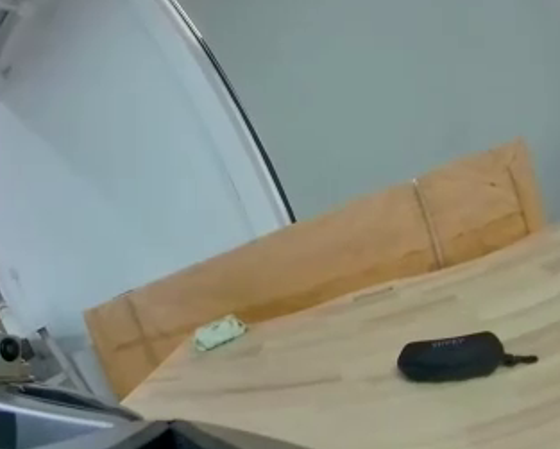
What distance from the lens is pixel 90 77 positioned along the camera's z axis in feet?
3.354

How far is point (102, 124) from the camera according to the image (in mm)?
1037

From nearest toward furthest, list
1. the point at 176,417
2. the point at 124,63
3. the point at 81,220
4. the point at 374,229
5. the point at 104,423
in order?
the point at 104,423
the point at 176,417
the point at 374,229
the point at 124,63
the point at 81,220

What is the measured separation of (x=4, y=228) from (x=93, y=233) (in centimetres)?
100.7

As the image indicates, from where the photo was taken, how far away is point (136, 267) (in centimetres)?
108.2

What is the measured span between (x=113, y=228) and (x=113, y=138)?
41.3cm

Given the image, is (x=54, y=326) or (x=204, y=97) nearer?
(x=204, y=97)

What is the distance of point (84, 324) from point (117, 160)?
0.974 meters

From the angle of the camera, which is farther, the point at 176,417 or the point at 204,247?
the point at 204,247

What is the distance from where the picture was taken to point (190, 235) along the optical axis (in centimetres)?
102.1

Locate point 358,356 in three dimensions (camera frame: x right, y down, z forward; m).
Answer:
(0.168, 0.247, 0.513)

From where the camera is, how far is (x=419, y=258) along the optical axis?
84.7 cm

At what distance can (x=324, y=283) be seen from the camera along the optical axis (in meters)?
0.893

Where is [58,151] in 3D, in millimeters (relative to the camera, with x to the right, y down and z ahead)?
(-1092, -456, 1095)

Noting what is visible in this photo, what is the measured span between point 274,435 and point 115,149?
119.8 cm

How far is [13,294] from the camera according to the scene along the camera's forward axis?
1.322 metres

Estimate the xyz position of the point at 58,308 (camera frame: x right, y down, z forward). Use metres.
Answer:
(-1.343, 0.484, 1.216)

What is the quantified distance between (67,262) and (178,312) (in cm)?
80.1

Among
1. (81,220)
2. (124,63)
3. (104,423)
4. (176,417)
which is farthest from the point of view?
(81,220)

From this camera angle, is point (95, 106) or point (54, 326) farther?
point (54, 326)

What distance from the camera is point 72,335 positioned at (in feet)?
3.983

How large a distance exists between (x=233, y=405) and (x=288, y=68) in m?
1.136

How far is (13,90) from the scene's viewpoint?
110.1 cm
